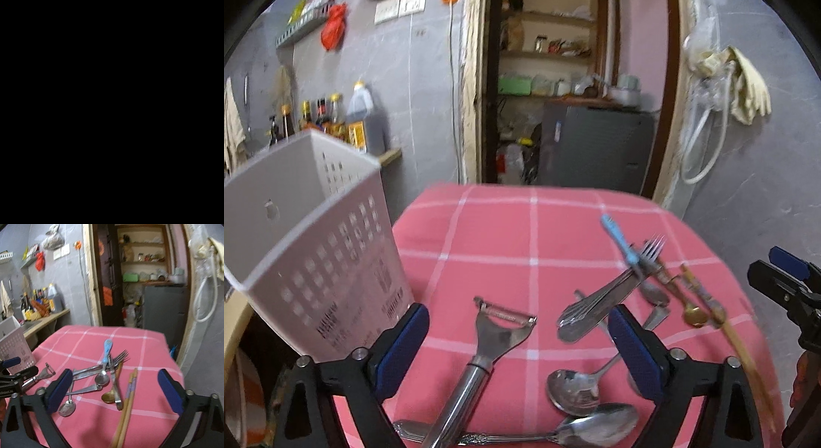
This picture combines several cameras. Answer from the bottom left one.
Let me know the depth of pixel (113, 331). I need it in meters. Approximately 0.358 meters
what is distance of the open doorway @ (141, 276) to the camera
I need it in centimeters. Approximately 158.5 centimeters
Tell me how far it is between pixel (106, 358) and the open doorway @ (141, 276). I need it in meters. Approximately 1.799 meters
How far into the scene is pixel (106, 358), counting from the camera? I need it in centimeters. Approximately 26.0 centimeters
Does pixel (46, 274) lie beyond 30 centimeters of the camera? Yes
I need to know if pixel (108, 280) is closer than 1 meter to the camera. No
